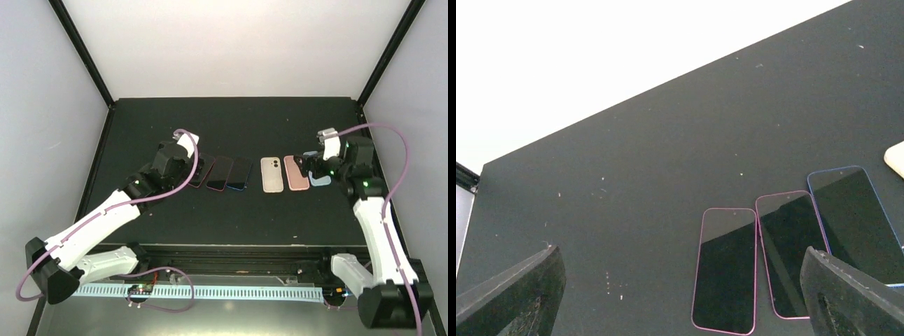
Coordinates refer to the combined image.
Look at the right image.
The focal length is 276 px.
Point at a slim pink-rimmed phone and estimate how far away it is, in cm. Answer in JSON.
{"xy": [726, 272], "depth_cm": 33.2}
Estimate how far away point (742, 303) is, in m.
0.31
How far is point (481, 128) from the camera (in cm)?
54.8
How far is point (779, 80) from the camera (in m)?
0.49
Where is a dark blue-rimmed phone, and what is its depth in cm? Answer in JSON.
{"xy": [856, 213], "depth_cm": 32.2}
